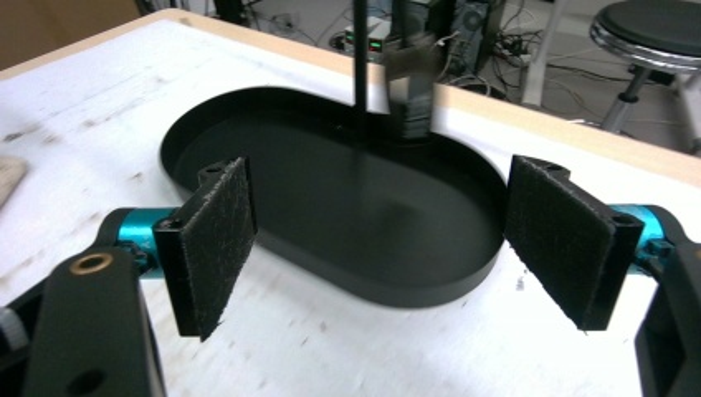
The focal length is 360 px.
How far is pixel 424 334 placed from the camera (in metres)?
0.218

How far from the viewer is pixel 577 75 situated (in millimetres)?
1701

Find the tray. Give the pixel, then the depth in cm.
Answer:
[271,144], 34.8 cm

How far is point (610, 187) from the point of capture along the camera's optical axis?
302 millimetres

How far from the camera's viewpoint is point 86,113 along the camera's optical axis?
39.7cm

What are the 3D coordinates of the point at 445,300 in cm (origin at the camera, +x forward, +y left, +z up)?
(22.6, -6.0, -6.4)

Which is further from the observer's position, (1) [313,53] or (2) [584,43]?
(2) [584,43]

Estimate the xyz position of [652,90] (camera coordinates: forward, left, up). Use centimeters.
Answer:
(158.8, -134.6, 48.0)

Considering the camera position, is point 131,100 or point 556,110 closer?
point 131,100

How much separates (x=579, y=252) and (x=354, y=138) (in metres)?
0.281

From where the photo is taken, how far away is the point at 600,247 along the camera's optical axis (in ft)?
0.228

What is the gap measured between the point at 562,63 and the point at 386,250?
6.473 ft

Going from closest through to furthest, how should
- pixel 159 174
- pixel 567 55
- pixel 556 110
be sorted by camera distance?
pixel 159 174 → pixel 556 110 → pixel 567 55

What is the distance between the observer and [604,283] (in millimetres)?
71

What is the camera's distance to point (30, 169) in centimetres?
33.4

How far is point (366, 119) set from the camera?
325 mm

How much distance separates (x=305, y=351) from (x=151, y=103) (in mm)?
343

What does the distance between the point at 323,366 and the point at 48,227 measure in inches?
9.82
